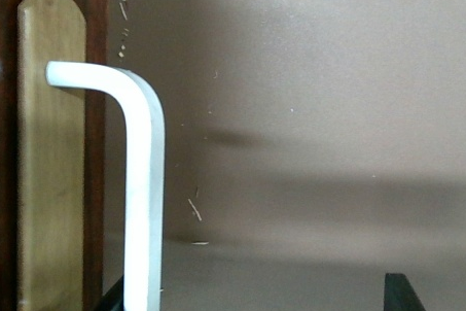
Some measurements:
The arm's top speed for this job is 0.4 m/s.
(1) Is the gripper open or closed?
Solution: Open.
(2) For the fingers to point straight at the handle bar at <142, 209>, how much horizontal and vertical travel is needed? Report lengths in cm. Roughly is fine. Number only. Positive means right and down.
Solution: (-3, -4)
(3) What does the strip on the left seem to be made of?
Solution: It seems to be made of wood.
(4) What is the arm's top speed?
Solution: 0.4 m/s
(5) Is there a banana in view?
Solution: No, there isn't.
